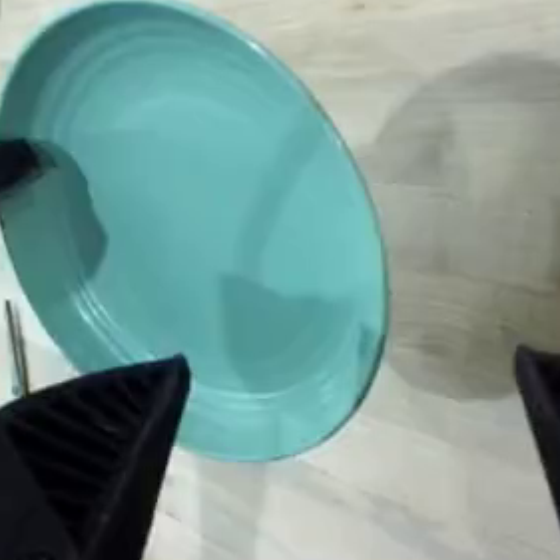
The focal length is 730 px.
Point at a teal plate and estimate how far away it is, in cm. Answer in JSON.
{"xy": [194, 238], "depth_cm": 28.3}
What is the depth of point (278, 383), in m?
0.28
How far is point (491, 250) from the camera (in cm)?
37.7
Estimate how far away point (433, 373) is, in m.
0.41
